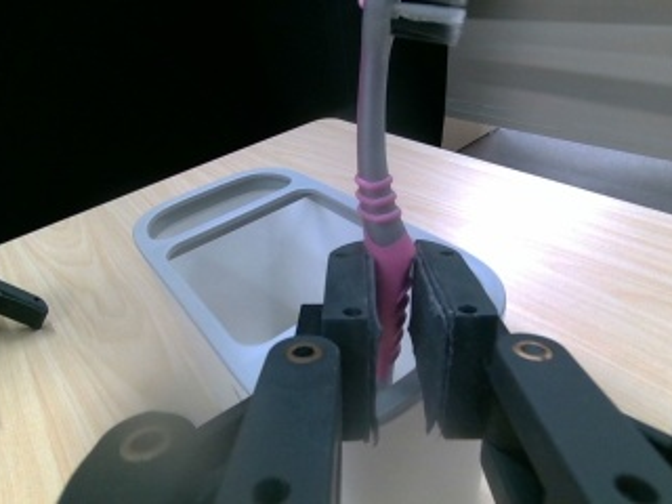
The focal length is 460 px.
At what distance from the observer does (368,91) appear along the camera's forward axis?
0.293 ft

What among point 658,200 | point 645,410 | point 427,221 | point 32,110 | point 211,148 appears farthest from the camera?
point 658,200

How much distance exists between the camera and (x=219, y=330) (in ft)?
0.429

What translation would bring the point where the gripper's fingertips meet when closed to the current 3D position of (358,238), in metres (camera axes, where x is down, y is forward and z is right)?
(-0.012, 0.074, -0.003)

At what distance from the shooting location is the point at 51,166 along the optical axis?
0.727 m

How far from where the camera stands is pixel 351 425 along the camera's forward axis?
79mm

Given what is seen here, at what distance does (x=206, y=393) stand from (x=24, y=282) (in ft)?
0.756

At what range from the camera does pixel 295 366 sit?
6.6 centimetres

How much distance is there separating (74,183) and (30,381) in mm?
559

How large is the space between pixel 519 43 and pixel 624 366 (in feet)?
4.336

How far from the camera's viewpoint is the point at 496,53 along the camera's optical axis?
53.91 inches

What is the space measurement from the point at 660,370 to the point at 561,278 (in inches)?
3.18

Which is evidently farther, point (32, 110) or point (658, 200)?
point (658, 200)

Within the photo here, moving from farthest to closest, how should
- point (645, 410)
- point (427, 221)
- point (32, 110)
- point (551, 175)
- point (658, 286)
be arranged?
point (551, 175), point (32, 110), point (427, 221), point (658, 286), point (645, 410)

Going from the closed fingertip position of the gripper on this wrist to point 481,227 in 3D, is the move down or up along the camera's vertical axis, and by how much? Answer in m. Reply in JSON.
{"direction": "up", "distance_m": 0.025}

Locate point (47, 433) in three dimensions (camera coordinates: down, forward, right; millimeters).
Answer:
(100, 254, -159)

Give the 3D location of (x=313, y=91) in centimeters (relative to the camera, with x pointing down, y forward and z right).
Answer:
(-34.5, 98.0, -4.7)

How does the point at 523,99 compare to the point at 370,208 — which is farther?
the point at 523,99

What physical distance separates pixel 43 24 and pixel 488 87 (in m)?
1.218

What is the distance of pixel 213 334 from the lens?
13.0cm

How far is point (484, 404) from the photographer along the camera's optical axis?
0.248 ft

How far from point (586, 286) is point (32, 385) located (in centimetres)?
35.0

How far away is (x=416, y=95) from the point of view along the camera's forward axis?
48.20 inches

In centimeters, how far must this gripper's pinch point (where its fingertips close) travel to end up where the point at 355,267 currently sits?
2.3

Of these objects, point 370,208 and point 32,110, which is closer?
point 370,208

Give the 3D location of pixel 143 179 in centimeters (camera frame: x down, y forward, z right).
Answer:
(-13.0, 82.5, -34.3)

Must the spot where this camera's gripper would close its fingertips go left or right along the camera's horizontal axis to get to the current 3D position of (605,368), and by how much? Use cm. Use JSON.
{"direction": "right", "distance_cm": 12.7}
